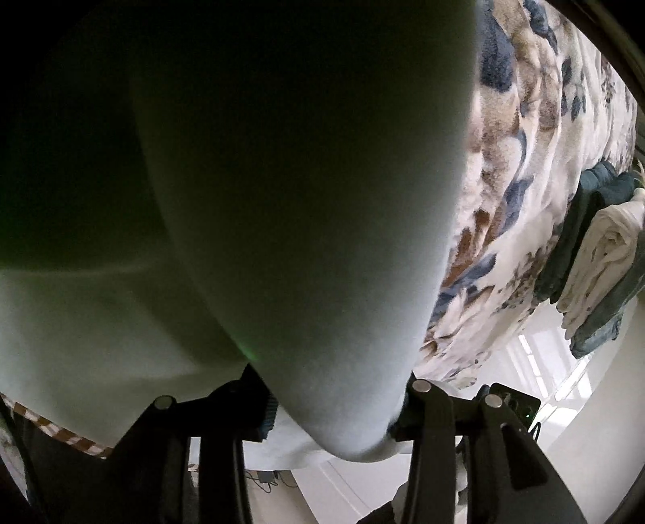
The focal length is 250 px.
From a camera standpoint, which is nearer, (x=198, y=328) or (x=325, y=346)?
(x=325, y=346)

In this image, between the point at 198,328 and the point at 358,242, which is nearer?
the point at 358,242

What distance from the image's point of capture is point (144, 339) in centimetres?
8.4

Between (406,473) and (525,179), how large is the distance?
84.7cm

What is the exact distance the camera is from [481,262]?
15.8 centimetres

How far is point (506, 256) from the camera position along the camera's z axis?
0.573 ft

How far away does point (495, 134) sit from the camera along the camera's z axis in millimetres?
80

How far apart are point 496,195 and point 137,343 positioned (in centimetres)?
19.8

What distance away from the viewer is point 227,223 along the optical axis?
0.046 m

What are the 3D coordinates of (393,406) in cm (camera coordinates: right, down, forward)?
(2.1, 4.1, 6.5)

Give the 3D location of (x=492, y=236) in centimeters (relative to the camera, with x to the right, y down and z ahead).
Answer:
(11.4, -2.5, 13.9)

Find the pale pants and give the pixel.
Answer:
(282,202)

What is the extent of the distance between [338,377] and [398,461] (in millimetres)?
826

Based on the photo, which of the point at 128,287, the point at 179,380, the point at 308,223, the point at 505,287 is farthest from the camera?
the point at 505,287

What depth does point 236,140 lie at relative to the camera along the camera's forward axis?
38mm

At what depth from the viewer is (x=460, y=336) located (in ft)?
0.872

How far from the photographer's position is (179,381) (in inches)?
4.32

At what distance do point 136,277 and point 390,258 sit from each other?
82 millimetres
